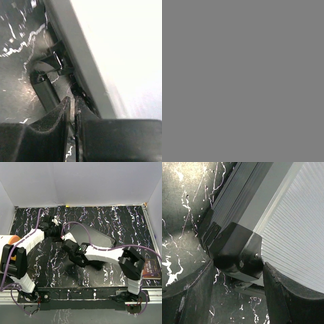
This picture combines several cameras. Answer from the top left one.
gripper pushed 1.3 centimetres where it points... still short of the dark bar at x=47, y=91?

yep

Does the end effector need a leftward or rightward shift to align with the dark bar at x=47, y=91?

left

